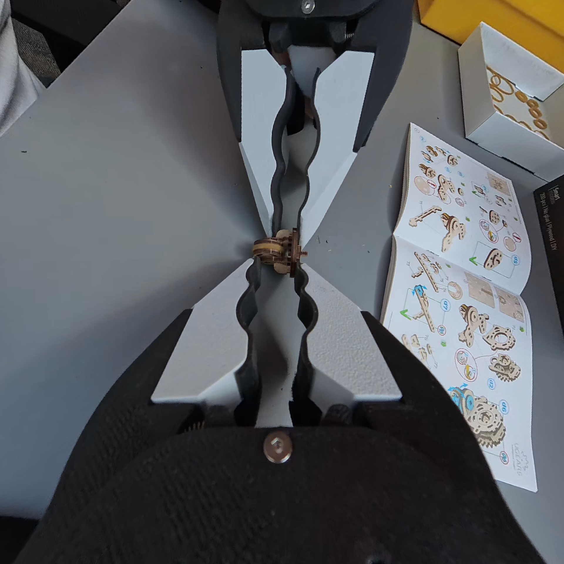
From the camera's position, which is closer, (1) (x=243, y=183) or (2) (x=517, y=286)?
(1) (x=243, y=183)

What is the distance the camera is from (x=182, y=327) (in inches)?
3.38

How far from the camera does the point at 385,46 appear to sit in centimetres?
10.8

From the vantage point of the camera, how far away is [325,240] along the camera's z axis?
0.595 ft

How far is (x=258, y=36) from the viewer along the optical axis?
0.118m

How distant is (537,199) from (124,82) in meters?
0.435

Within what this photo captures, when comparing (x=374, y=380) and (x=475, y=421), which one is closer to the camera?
(x=374, y=380)

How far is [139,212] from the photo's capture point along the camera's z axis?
148 mm

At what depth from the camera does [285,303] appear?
6.19 inches

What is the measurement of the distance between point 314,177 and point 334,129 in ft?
0.082

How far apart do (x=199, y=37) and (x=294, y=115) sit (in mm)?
129

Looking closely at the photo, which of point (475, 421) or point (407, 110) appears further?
point (407, 110)

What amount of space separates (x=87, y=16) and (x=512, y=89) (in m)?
0.603

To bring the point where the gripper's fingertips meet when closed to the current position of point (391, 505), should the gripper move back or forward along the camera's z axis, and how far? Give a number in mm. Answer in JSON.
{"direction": "back", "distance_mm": 111}

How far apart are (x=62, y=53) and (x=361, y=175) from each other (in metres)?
0.454

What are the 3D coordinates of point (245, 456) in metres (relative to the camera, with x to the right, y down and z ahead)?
(-0.008, 0.036, 0.049)

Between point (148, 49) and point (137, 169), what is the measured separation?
0.381 feet

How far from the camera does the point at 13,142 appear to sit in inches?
5.46

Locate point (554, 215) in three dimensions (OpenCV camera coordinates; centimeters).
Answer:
(29.9, -7.3, 26.0)

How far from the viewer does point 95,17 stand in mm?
306

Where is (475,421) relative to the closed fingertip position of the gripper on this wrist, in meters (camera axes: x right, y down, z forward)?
(0.141, 0.113, 0.017)

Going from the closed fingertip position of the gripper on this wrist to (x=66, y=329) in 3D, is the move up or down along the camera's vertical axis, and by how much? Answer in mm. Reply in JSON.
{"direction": "down", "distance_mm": 37}

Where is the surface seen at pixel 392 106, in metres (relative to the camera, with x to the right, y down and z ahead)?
(0.121, -0.192, 0.259)

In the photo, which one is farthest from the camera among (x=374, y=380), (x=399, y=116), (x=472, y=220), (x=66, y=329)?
(x=399, y=116)

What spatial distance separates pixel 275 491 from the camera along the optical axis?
0.044 m

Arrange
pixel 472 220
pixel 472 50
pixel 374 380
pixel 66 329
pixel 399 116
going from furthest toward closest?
pixel 472 50, pixel 399 116, pixel 472 220, pixel 66 329, pixel 374 380

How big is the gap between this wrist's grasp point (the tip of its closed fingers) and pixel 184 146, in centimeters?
11.1
